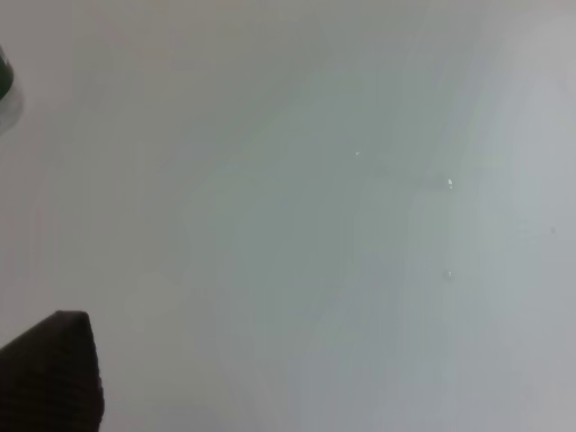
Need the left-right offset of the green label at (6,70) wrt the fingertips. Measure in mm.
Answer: I need to move sideways to line up with the green label at (6,70), and the move is 218 mm to the left.
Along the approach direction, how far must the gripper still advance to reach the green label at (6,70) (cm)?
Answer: To be level with the green label at (6,70), the gripper must still advance 34.4 cm.
